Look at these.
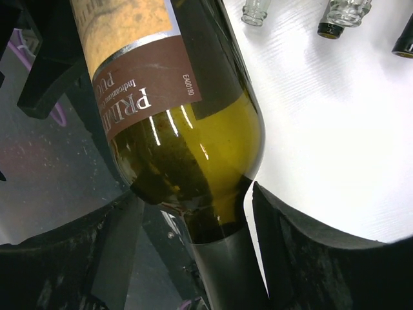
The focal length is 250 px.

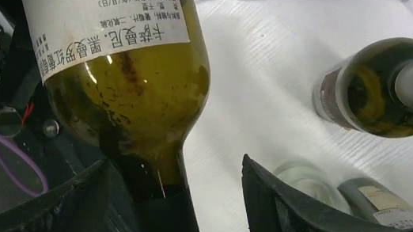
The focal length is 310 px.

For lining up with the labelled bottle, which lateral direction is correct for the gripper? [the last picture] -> Right
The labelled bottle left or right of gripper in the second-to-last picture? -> Right
